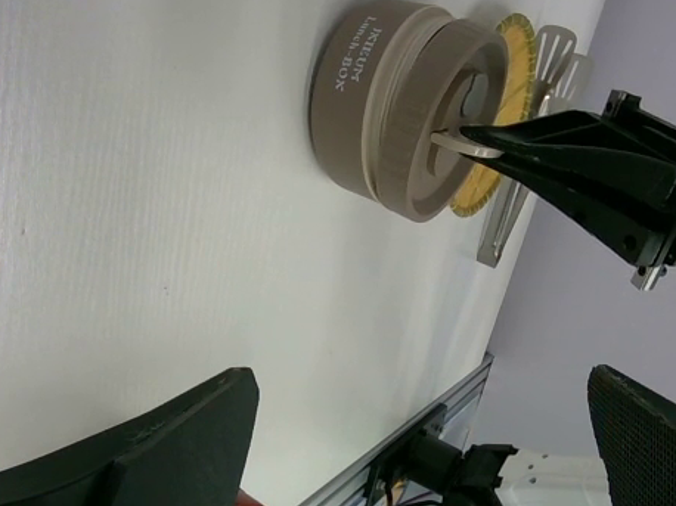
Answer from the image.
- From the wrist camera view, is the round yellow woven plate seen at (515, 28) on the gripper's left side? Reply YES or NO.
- NO
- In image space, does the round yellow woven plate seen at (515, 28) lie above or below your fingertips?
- above
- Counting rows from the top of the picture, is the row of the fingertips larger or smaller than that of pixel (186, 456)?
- smaller
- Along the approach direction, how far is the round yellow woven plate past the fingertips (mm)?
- 412 mm
